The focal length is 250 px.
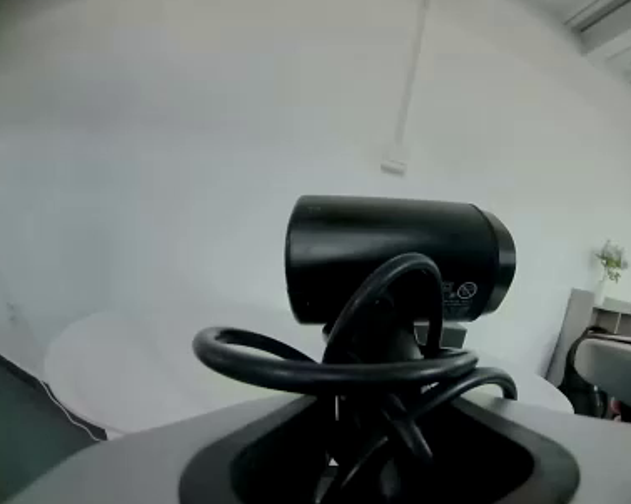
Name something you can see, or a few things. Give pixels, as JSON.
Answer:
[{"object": "hair dryer", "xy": [396, 257]}]

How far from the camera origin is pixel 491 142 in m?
0.80

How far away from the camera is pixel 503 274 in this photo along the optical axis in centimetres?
10.4

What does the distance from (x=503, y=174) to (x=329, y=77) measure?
756 mm

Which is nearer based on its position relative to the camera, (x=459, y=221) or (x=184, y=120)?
(x=459, y=221)

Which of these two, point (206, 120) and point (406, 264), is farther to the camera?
point (206, 120)

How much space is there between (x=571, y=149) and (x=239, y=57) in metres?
1.50

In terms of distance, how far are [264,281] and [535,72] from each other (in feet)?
4.94

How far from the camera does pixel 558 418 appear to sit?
4.7cm

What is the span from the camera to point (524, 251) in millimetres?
817

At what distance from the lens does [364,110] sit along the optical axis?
803mm

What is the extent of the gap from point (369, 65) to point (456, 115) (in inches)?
14.67

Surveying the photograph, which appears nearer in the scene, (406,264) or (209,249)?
(406,264)

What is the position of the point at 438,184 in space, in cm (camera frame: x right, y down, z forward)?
(42.6, -25.0, 81.2)

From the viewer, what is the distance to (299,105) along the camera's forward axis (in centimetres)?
80.8

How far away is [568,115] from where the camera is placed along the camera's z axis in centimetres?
76.7

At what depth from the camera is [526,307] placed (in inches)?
32.77

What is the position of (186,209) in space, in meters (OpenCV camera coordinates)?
(-0.433, -0.142, 0.836)
